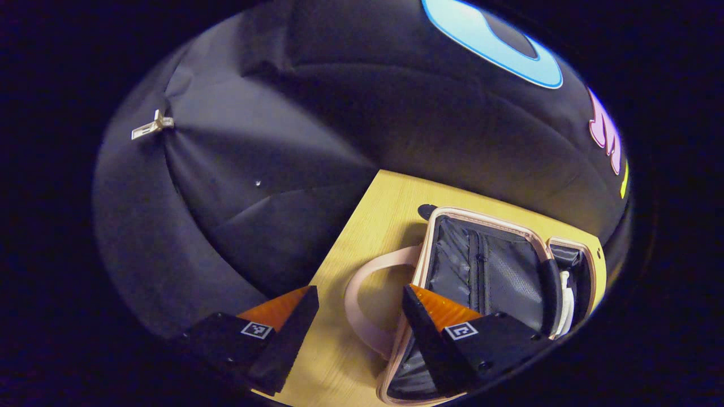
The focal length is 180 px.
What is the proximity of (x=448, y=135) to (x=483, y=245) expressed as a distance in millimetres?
217

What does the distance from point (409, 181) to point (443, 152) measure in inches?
4.58

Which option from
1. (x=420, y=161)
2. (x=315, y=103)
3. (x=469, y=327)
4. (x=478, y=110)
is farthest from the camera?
(x=420, y=161)

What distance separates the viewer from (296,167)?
376mm

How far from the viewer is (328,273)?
0.237 metres

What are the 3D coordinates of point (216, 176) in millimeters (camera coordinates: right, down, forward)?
(-311, -73, 293)

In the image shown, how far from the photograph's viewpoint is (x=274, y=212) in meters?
0.389

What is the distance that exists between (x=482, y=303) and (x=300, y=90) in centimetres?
46.6

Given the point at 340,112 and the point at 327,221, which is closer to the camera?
the point at 340,112

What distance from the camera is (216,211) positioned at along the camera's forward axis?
32.0cm

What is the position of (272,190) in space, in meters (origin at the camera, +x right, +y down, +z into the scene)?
(-0.214, -0.044, 0.399)

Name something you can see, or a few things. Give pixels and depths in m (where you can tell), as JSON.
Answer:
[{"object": "table", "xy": [390, 198], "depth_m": 0.368}, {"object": "suitcase", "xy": [481, 265]}, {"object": "pink handle", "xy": [362, 282]}]

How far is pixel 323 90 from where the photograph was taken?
254 mm

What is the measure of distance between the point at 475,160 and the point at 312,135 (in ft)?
1.110

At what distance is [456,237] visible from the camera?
21.7 cm

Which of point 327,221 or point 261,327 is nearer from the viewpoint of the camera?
point 261,327

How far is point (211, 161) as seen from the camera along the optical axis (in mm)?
272

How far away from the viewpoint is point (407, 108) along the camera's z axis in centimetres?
25.4
